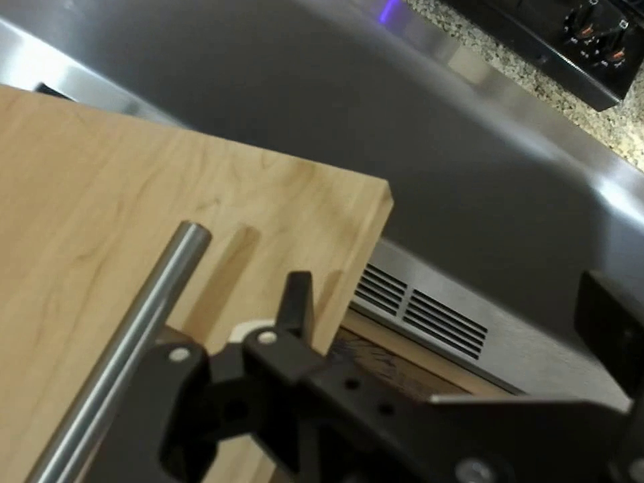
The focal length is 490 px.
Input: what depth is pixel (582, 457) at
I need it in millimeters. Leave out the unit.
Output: 80
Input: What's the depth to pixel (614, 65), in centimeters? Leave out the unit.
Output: 88.6
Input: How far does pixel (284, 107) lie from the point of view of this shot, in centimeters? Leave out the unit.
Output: 36.0
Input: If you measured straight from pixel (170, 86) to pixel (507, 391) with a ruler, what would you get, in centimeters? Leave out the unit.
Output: 39.5
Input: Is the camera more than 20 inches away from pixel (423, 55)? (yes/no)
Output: No.
